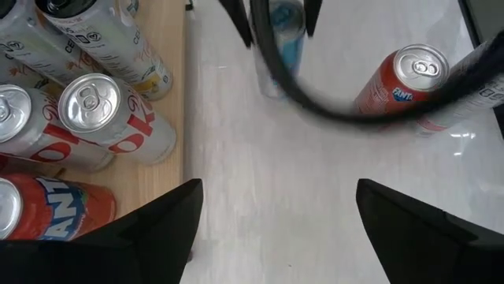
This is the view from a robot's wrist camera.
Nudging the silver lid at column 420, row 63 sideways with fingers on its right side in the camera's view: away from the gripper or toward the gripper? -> toward the gripper
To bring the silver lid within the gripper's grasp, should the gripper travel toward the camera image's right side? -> yes
